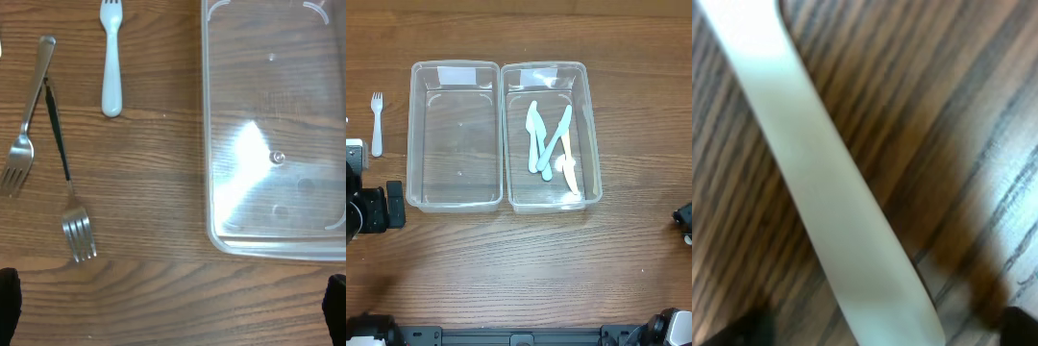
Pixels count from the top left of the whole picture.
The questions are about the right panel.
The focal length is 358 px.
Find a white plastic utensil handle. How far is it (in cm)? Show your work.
Pixel: (830, 220)
Edge pixels: (792, 195), (854, 164)
Size in pixels = √((854 − 792)² + (195 − 164)²) = 69 px
Real size ≈ 1.6 cm
Depth = focal length × real size / size in pixels = 358 × 1.6 / 69 = 8.3 cm
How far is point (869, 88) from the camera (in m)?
0.073
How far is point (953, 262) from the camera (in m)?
0.090
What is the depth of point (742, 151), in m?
0.077
